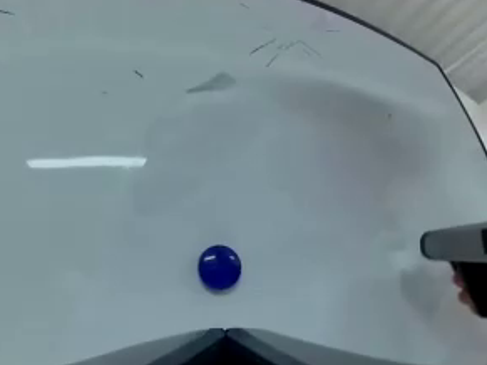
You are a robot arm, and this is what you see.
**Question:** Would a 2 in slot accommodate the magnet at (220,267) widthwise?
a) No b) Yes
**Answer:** b)

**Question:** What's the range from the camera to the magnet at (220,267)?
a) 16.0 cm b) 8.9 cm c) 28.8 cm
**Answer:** a)

